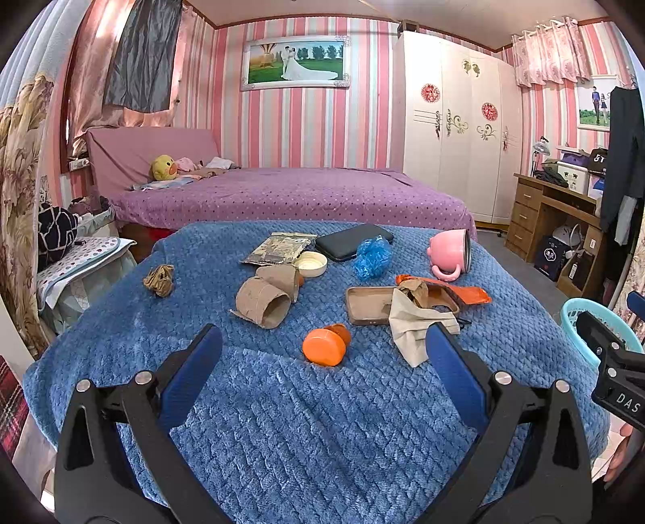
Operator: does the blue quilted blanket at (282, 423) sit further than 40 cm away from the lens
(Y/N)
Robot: N
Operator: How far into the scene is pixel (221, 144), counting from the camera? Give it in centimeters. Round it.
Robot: 283 cm
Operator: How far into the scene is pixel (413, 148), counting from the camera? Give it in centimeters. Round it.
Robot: 222 cm
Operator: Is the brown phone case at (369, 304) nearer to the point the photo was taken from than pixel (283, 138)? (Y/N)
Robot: Y
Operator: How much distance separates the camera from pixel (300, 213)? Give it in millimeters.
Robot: 1114 mm
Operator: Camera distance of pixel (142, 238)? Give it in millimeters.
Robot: 1197 mm
